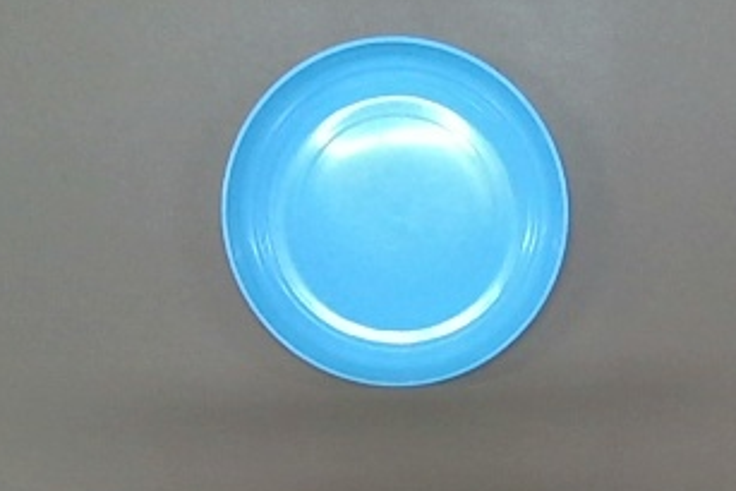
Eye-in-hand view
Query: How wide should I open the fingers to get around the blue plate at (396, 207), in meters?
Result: 0.196
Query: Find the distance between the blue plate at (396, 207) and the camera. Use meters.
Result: 0.547
